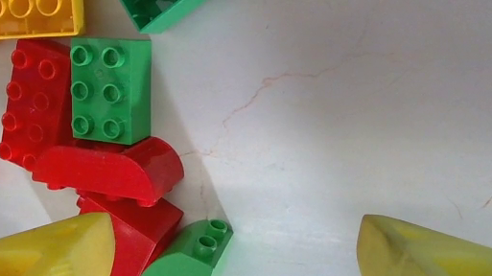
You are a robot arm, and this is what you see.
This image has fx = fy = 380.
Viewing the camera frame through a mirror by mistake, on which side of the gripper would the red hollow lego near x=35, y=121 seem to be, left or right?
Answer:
Right.
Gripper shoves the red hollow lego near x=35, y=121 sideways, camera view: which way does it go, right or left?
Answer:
Left.
